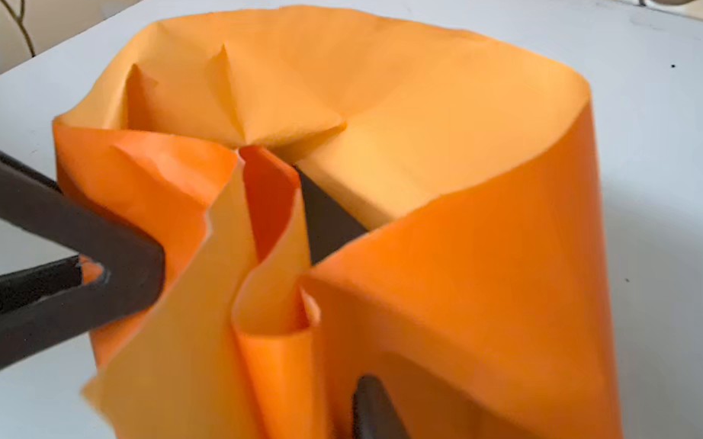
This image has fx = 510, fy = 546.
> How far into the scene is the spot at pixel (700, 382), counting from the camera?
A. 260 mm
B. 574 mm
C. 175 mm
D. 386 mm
A
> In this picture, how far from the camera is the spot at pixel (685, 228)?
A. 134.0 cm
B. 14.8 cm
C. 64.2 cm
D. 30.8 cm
D
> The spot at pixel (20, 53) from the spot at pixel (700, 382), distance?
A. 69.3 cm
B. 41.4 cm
A
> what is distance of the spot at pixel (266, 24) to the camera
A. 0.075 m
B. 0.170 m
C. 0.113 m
B
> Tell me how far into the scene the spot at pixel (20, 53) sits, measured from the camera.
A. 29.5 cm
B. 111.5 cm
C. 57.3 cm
C
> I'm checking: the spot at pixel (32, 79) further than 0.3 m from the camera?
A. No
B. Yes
B
